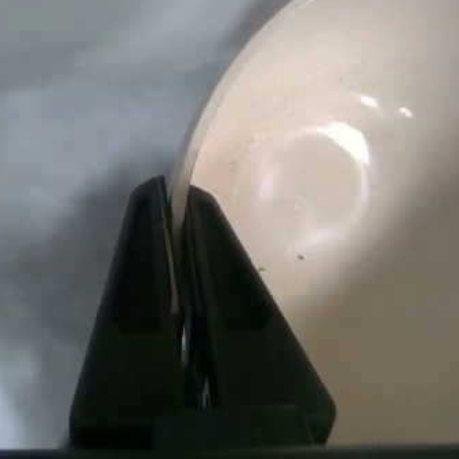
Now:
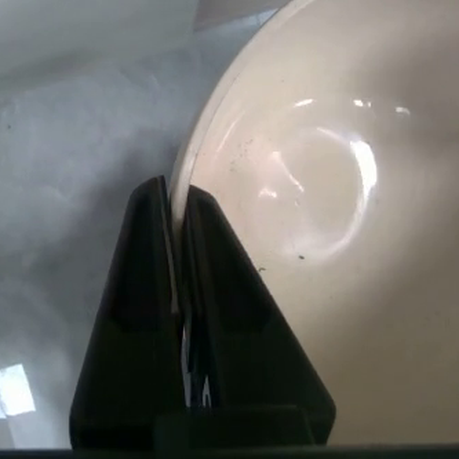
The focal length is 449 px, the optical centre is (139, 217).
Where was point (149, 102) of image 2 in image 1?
[146, 116]
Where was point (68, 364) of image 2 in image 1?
[38, 366]
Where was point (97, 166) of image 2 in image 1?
[88, 172]
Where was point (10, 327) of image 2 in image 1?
out of view
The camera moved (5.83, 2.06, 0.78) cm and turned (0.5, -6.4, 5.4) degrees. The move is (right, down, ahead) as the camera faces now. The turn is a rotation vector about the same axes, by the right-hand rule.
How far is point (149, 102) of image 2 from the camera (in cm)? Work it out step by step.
Match in image 1: (146, 116)
Lens distortion: small
Without the rotation = (146, 116) rotated by (-0.5, 6.4, -5.4) degrees = (187, 117)
Disparity in x = 187 − 149 = 38 px
Pixels from centre = 187 − 139 = 48 px
Depth = (focal length × move right − pixels from centre × move ahead) / disparity = (449 × 5.83 − 48 × 0.78) / 38 = (2617.67 − 37.44) / 38 = 2580.23 / 38 = 67.9 cm
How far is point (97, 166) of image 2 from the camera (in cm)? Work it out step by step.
Match in image 1: (88, 172)
Lens distortion: small
Without the rotation = (88, 172) rotated by (-0.5, 6.4, -5.4) degrees = (135, 179)
Disparity in x = 135 − 97 = 38 px
Pixels from centre = 135 − 139 = -4 px
Depth = (focal length × move right − pixels from centre × move ahead) / disparity = (449 × 5.83 − (-4) × 0.78) / 38 = (2617.67 − (-3.12)) / 38 = 2620.79 / 38 = 69.0 cm
